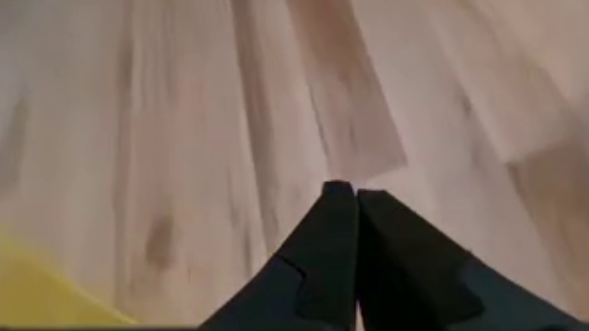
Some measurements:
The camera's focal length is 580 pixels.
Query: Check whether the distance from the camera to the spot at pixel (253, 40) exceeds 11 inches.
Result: yes
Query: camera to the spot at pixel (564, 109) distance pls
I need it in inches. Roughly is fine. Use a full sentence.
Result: The spot at pixel (564, 109) sits 12 inches from the camera.
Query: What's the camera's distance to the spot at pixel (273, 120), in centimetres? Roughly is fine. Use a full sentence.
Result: The camera sees the spot at pixel (273, 120) at a depth of 37 centimetres.
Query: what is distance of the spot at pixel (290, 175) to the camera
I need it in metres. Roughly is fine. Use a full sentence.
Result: The spot at pixel (290, 175) lies at roughly 0.34 metres from the camera.
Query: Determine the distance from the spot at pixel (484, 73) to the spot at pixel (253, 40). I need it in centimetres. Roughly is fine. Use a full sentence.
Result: Taking depth into account, the spot at pixel (484, 73) and the spot at pixel (253, 40) are 17 centimetres apart.
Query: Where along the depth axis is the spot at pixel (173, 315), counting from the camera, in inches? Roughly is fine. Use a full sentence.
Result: The distance between the lens and the spot at pixel (173, 315) is 13 inches.
